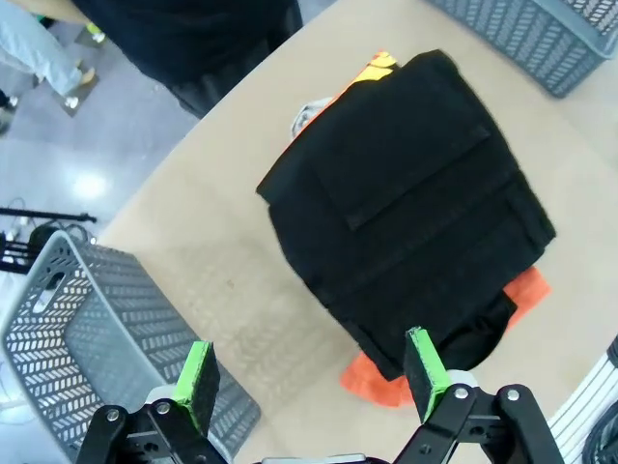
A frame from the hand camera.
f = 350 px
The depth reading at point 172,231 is 0.424 meters.
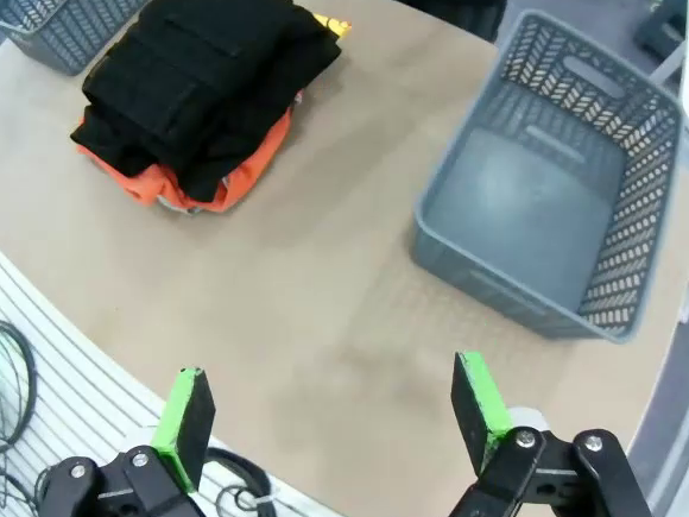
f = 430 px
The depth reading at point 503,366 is 0.424 meters.
